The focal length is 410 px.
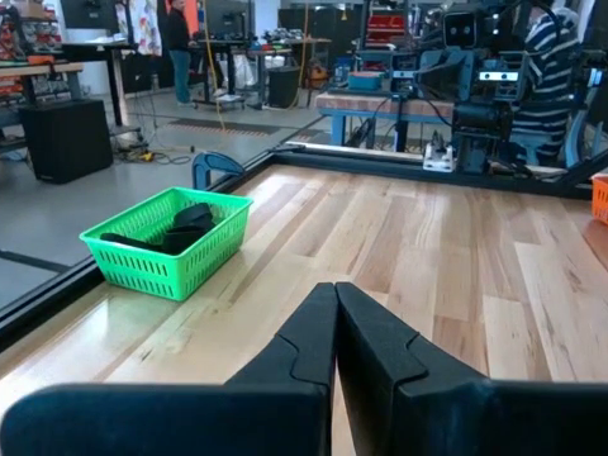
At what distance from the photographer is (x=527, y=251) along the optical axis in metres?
0.490

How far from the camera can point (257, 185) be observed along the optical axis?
0.687 m

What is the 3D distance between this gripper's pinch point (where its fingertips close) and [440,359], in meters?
0.046

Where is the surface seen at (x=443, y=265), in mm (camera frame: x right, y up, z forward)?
(154, -41, 454)

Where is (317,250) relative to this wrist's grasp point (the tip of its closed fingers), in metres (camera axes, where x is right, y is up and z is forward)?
(0.006, -0.006, 0.373)

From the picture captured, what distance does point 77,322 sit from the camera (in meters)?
0.348

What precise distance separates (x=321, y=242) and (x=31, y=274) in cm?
206.7

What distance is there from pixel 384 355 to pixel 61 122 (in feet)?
12.035

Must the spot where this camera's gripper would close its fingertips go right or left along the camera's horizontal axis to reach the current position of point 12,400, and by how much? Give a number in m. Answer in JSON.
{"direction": "left", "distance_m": 0.207}

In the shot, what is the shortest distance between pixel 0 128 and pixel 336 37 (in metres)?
4.004

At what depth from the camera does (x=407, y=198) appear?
25.37 inches

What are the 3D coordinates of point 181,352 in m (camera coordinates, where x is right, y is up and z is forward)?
(-0.096, -0.098, 0.320)

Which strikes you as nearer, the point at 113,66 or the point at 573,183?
the point at 573,183

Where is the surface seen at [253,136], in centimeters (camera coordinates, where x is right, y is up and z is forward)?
(-56.2, 103.0, 461.1)

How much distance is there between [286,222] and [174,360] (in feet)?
0.904

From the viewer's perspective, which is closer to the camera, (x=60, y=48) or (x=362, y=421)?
(x=362, y=421)

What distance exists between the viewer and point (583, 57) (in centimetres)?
145.6

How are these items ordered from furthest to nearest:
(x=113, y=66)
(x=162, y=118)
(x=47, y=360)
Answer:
(x=162, y=118) > (x=113, y=66) > (x=47, y=360)

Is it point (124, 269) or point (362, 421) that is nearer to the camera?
point (362, 421)

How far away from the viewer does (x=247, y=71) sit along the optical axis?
5.597 metres

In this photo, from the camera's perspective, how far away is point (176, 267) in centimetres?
35.2

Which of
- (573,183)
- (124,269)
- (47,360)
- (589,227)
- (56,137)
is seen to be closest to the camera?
(47,360)

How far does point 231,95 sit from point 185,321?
5.707m

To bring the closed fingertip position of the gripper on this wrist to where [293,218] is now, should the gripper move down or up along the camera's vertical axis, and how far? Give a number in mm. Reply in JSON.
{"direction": "up", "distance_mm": 33}

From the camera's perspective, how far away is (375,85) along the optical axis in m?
1.900

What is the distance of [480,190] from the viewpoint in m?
0.681

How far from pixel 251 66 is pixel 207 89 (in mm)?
692
